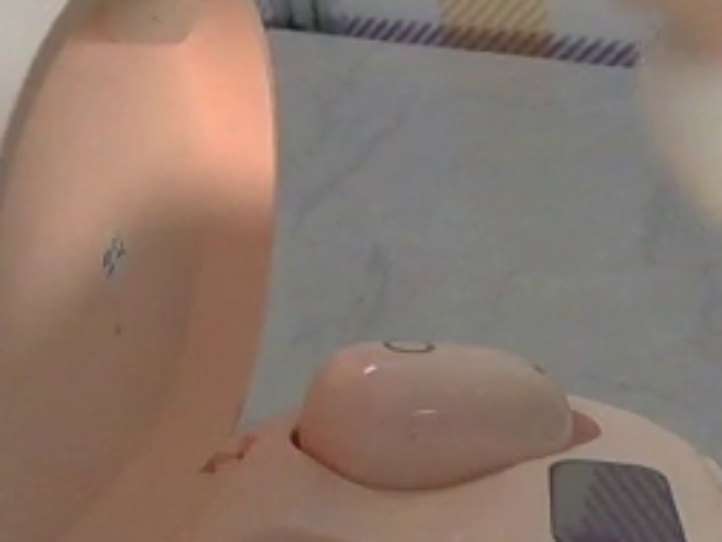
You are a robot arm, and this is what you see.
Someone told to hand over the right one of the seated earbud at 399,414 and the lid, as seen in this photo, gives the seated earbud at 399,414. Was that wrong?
no
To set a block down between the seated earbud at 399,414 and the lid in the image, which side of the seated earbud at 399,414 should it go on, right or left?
left
